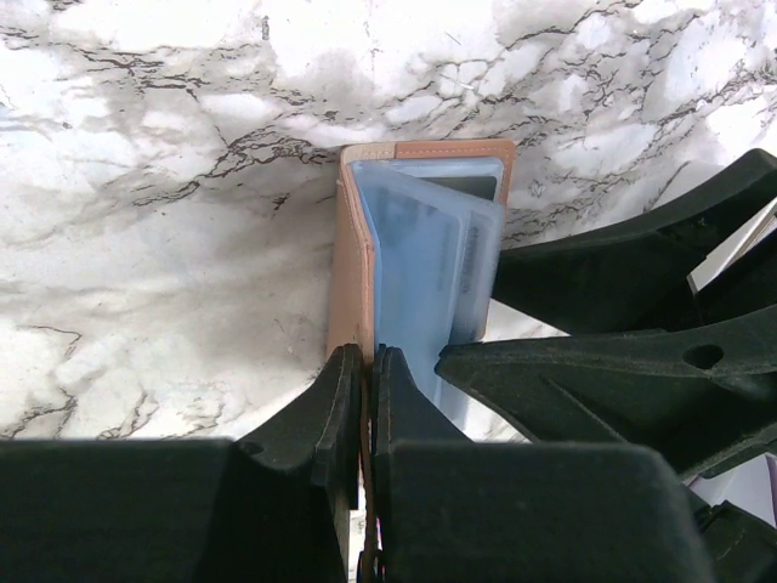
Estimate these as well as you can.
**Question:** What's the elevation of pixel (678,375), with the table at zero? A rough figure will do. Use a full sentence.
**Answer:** Relative to the table, the height of pixel (678,375) is 0.12 m.

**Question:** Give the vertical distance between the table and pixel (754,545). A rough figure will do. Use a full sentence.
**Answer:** Relative to the table, the height of pixel (754,545) is 0.11 m.

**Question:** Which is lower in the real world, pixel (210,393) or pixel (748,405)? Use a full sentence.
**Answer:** Of pixel (210,393) and pixel (748,405), pixel (210,393) is lower.

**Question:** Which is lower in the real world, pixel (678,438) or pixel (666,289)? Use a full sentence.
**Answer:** Of pixel (678,438) and pixel (666,289), pixel (666,289) is lower.

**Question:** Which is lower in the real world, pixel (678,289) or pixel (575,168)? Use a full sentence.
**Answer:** The one that's lower is pixel (575,168).

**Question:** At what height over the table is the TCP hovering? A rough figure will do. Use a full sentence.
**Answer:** The tool tip's height over the table is 0.06 m.

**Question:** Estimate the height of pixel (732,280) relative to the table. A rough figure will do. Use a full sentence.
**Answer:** Pixel (732,280) is 0.10 m above the table.

